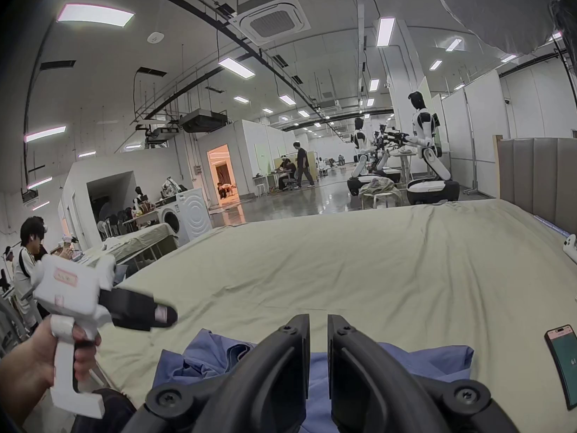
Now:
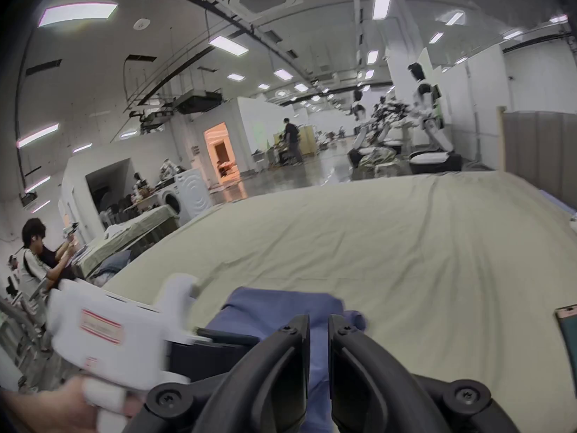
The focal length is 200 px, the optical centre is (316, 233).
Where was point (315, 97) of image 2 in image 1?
[317, 124]
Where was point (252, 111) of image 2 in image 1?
[255, 134]
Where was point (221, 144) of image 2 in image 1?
[223, 165]
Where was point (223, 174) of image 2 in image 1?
[222, 196]
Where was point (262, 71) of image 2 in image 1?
[267, 95]
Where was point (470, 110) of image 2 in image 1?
[467, 138]
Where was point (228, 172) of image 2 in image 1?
[228, 194]
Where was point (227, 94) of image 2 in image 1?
[232, 115]
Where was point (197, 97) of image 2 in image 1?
[203, 116]
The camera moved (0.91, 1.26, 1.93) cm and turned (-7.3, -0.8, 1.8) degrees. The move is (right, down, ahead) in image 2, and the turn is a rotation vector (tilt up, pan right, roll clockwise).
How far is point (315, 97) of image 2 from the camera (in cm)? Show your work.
In image 1: (317, 124)
Lens distortion: too large to triangulate
Depth ≈ 682.9 cm
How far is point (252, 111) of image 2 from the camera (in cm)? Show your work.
In image 1: (255, 134)
Lens distortion: too large to triangulate
Depth ≈ 668.8 cm
